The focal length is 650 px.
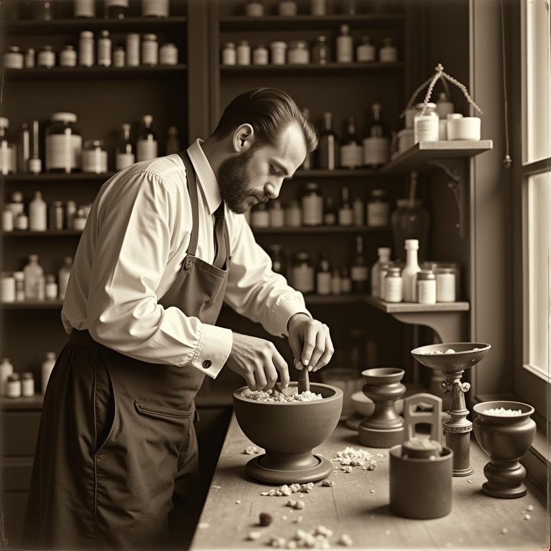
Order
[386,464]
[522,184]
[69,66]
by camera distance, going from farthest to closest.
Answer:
[69,66] → [522,184] → [386,464]

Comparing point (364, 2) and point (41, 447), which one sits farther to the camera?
point (364, 2)

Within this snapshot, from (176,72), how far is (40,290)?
122 cm

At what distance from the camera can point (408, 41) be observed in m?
3.00

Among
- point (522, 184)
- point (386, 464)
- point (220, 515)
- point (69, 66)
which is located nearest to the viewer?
point (220, 515)

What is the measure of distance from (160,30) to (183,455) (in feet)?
6.94

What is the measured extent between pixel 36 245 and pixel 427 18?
7.09 ft

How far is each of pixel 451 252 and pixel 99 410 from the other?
57.6 inches

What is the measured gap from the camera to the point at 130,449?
5.44ft

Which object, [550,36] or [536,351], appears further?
[536,351]

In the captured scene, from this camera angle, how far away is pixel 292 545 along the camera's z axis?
1254 millimetres

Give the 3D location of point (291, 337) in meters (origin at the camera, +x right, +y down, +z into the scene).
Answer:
(0.05, 0.18, 1.89)

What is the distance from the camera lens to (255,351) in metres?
1.58

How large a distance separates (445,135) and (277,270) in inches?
46.6

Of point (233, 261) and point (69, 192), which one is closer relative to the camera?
point (233, 261)

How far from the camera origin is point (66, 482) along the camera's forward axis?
1.67 meters

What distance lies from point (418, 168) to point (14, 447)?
2.16 meters

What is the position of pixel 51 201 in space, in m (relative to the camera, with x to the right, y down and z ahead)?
(-1.12, -0.37, 3.24)

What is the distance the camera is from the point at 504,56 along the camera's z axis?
6.96 feet

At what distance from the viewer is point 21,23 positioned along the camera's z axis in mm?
3057

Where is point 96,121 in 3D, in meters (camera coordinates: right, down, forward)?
(-0.90, -0.77, 3.24)

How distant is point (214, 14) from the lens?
9.78 ft

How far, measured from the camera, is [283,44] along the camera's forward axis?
305cm
